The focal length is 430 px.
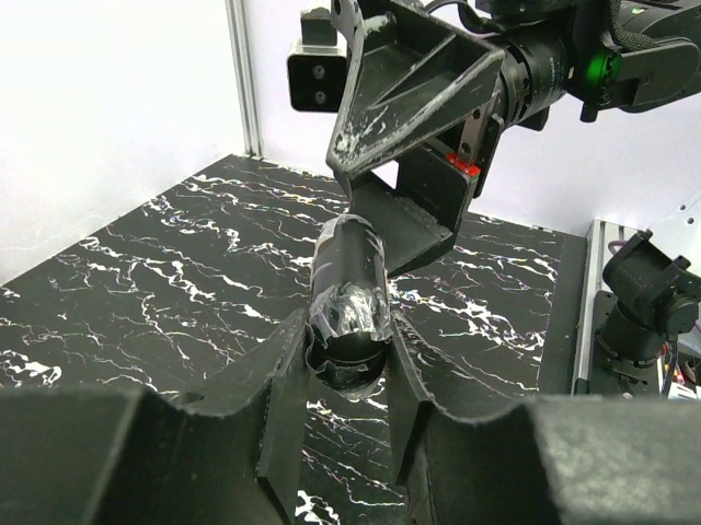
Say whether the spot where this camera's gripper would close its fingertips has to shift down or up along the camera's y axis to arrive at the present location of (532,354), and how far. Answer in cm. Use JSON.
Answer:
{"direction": "down", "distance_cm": 8.8}

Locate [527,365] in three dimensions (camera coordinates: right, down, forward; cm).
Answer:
(20.7, 11.8, 50.3)

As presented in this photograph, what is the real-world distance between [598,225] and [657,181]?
10.8 centimetres

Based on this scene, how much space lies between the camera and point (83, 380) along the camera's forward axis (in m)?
0.476

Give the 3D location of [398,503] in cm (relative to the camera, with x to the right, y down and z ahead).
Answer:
(0.8, 3.9, 7.0)

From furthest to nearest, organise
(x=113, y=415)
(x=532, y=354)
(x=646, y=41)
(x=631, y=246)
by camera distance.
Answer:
(x=532, y=354)
(x=631, y=246)
(x=646, y=41)
(x=113, y=415)

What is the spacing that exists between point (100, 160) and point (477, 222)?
63.1cm

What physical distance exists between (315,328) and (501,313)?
498 millimetres

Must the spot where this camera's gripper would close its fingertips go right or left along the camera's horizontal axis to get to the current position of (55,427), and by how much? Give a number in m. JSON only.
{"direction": "left", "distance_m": 0.021}

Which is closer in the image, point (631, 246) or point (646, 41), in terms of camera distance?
point (646, 41)

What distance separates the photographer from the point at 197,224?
72.6 centimetres

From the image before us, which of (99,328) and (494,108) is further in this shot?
(99,328)

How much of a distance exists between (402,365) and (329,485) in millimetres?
345

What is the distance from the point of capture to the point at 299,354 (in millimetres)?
102

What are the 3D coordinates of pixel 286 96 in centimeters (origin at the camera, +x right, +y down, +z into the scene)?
(-13.7, -35.4, 88.7)

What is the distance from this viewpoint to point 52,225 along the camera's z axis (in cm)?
64.0

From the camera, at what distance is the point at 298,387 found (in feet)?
0.271

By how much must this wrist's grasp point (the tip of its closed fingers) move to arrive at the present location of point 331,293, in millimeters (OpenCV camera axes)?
(-4, -12, -28)

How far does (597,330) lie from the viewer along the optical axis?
0.524 m

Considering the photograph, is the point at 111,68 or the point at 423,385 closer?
the point at 423,385

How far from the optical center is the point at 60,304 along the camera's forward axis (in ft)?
1.865

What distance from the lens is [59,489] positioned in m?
0.030

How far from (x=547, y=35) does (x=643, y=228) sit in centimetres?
61.9

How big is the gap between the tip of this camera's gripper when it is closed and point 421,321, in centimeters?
42.1

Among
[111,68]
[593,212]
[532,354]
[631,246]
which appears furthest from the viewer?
[593,212]

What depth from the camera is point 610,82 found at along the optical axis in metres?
0.248

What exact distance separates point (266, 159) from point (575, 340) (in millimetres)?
709
